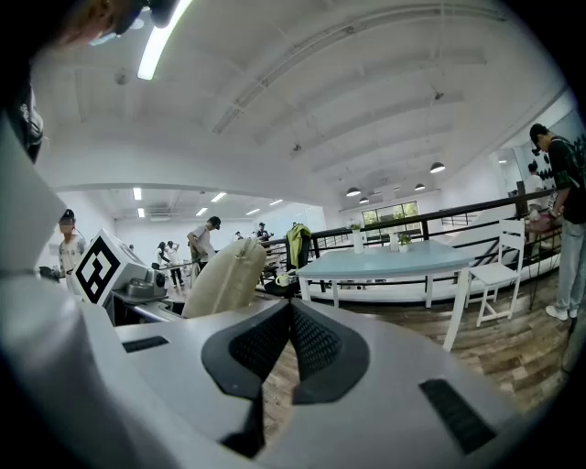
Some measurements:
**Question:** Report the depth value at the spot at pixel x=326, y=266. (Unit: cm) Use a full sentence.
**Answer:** Measured from the camera, the spot at pixel x=326, y=266 is 109.1 centimeters away.

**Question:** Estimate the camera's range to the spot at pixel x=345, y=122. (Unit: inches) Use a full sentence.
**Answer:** The camera is separated from the spot at pixel x=345, y=122 by 117.8 inches.

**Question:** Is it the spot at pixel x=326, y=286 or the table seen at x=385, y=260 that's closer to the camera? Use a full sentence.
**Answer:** In the depth comparison of the spot at pixel x=326, y=286 and the table seen at x=385, y=260, the closer one is the table seen at x=385, y=260.

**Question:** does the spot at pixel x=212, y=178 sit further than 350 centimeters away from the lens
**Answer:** No.

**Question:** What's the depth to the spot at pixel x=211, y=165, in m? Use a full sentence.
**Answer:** The distance from the camera to the spot at pixel x=211, y=165 is 2.525 meters.

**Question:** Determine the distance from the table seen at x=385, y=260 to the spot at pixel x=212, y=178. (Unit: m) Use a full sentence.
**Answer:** The Euclidean distance from the table seen at x=385, y=260 to the spot at pixel x=212, y=178 measures 3.221 meters.

